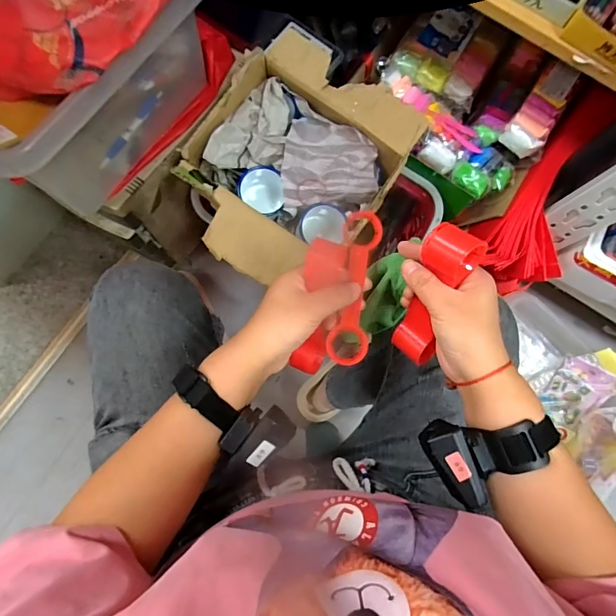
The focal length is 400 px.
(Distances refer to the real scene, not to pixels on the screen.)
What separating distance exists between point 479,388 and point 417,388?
0.169 metres

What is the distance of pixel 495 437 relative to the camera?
323 mm

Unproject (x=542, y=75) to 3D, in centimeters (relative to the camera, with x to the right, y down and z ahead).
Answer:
(42.0, -41.8, 71.9)

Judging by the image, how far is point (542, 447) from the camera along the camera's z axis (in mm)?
312

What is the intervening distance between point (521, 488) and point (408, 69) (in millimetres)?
705

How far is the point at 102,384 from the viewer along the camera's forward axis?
0.434 metres

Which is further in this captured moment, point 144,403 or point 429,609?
point 144,403

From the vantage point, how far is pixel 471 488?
334 millimetres

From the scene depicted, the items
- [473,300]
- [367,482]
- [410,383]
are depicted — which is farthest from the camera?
[410,383]

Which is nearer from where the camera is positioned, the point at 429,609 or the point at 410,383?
the point at 429,609

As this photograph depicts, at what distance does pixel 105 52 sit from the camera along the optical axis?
0.433m

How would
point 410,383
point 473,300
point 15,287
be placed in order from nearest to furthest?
point 473,300 < point 410,383 < point 15,287

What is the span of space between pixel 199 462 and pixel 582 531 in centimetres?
29.5

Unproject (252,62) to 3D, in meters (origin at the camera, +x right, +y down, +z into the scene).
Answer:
(-0.079, -0.354, 0.577)

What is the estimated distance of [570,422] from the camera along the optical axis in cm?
81.7

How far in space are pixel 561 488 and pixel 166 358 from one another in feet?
1.247

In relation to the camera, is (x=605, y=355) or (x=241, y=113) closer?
(x=241, y=113)

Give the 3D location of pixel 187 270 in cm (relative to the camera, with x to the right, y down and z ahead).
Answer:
(-28.2, -8.7, 93.8)

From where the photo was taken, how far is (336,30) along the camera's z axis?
2.649 feet

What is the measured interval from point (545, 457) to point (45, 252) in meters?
1.070

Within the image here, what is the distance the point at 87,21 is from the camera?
0.421 metres

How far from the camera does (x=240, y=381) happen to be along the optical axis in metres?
0.336

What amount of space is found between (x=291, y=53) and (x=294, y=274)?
15.43 inches
